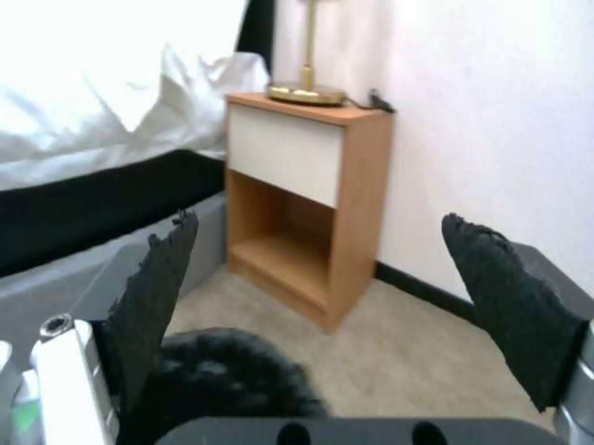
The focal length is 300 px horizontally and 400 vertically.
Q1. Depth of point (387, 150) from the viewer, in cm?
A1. 91.4

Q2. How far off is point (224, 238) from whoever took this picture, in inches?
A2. 40.2

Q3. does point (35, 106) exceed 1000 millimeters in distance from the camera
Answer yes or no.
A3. No

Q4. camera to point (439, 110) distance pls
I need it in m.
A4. 0.860

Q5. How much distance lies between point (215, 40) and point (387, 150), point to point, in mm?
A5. 580

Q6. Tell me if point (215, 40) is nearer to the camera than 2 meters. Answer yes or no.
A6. Yes

